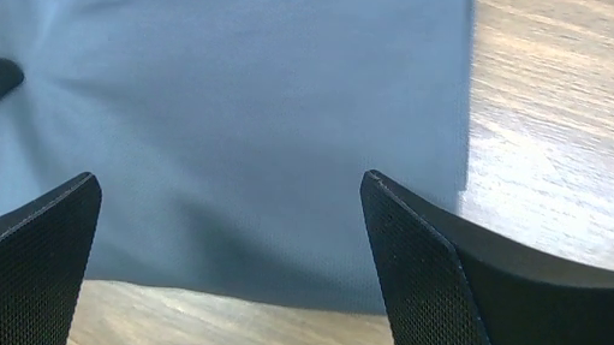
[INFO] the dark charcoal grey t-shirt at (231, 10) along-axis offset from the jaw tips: 9.6 cm
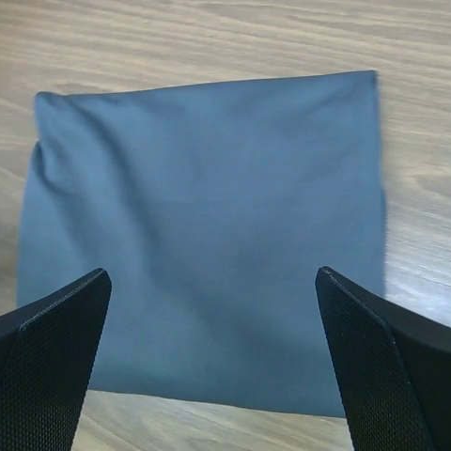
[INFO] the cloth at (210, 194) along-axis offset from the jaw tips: 11.1 cm
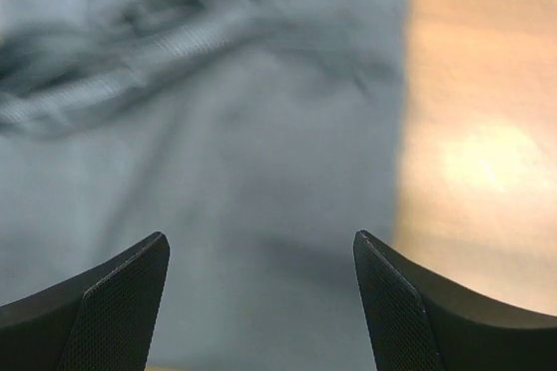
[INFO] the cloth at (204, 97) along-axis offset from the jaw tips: 9.4 cm
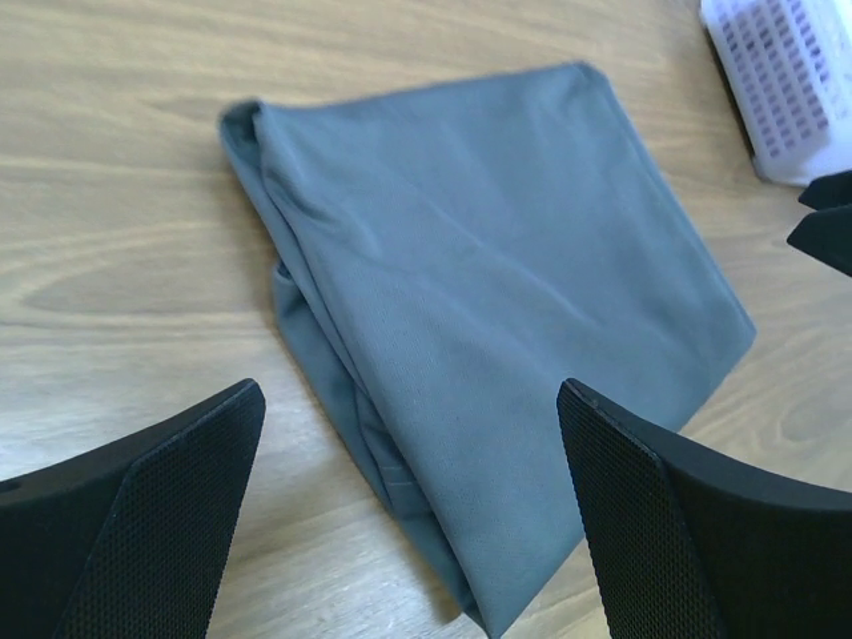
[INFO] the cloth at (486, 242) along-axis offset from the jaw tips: 11.1 cm
